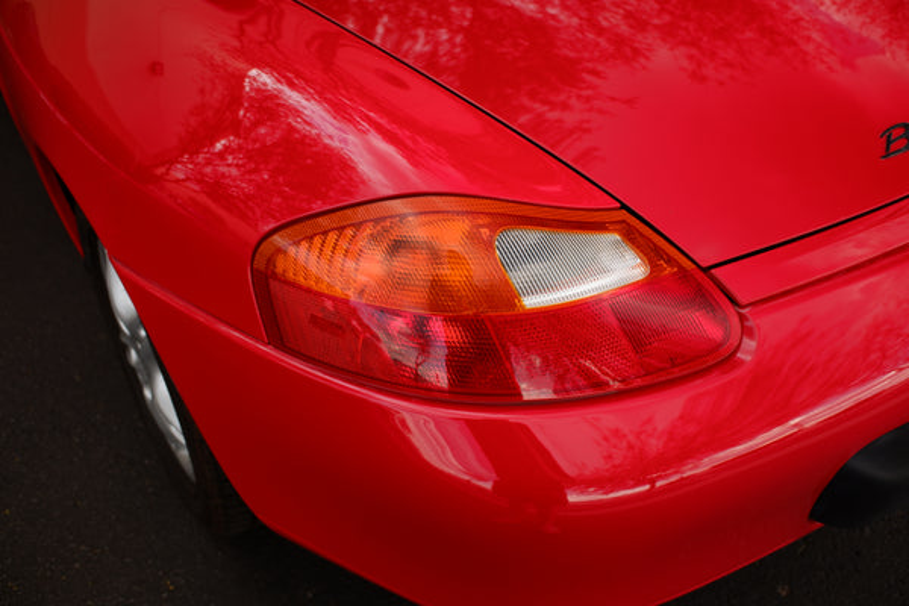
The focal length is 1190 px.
Prompt: If you measured straight from the clear reverse light lens at (565, 264) to the taillight assembly at (490, 300) with a ruler, what would you get?
Response: 7.9 cm or so.

Prompt: which of the clear reverse light lens at (565, 264) and the car wheel does the camera see from farther away
Response: Probably the car wheel.

Prompt: the depth at pixel (784, 482)?
Response: Roughly 110.1 cm from the viewpoint.

Prompt: Checking: how far is pixel (823, 102) from my camera right now?
Response: 119.2 cm from the camera.

Prompt: What's the depth to the taillight assembly?
Response: Around 107.4 cm.

